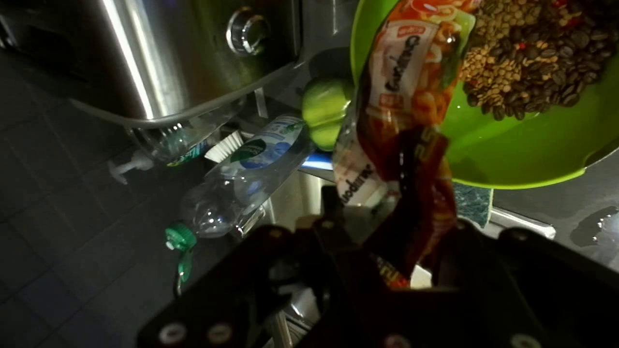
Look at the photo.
Of point column 362, row 129 and point column 554, row 154, the camera is closer to point column 362, row 129.
The real-world distance between point column 464, row 166 and point column 505, row 152 is approximately 3.2 cm.
Point column 362, row 129 and point column 577, row 51 sit about 20.1 cm from each other.
Point column 554, row 154 lies at a distance from point column 568, row 57 of about 7.0 cm.
The distance between the lens and point column 505, row 152 is 28.5 cm.
From the lens, point column 551, row 173 is about 24.5 cm away.
